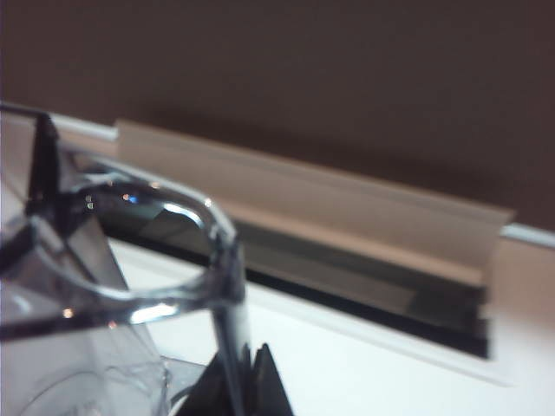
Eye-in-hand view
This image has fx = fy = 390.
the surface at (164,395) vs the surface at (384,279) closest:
The surface at (164,395).
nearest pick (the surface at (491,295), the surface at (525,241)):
The surface at (491,295).
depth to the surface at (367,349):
10 in.
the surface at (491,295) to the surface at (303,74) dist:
9 in.
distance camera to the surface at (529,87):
11 in.
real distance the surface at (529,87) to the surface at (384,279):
7 in.
